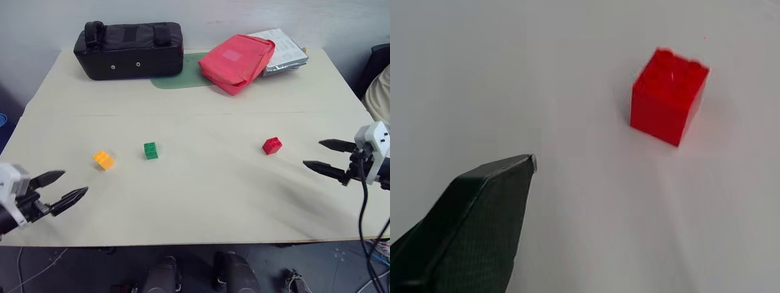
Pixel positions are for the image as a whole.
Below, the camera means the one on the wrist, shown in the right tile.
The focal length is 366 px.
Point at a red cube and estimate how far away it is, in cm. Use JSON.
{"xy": [669, 94], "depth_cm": 18.4}
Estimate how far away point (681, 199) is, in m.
0.191
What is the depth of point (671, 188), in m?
0.196
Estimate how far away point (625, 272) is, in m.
0.167
